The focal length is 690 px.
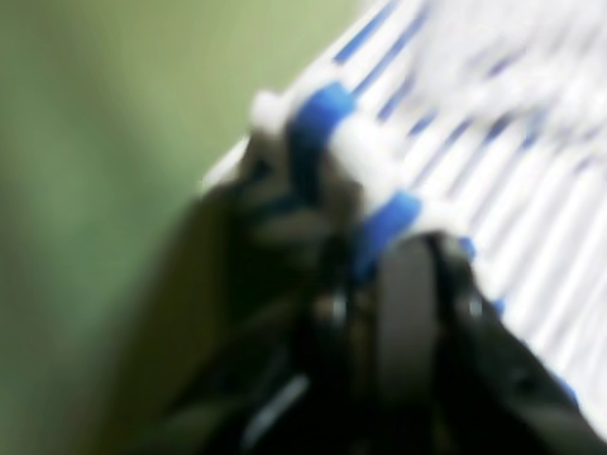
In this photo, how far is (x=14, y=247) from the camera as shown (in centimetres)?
27.1

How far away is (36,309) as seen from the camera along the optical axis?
26.7 cm

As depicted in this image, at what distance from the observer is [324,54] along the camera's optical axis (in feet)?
1.071

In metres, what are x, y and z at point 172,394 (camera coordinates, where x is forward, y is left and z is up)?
(0.268, 0.050, -0.066)

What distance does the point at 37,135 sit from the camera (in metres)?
0.286

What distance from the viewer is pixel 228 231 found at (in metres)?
0.294

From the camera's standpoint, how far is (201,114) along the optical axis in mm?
306

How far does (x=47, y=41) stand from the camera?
0.299m

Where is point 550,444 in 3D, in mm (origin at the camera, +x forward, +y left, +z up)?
(70, -27, -23)

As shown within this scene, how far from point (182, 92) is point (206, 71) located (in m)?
0.015

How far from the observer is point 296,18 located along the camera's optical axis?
13.03 inches

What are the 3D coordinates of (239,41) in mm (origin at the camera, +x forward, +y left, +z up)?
(321, 26, 80)

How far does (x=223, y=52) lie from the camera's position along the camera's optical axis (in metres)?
0.317
